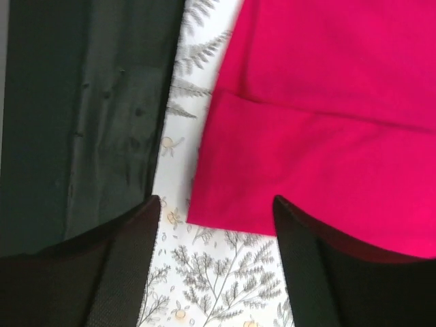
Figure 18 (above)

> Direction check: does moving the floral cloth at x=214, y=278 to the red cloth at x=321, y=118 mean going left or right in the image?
right
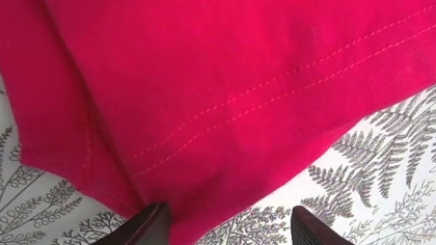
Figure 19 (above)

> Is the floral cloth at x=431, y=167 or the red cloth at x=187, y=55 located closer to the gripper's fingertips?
the red cloth
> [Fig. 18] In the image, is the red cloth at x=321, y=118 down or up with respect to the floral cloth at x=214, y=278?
up
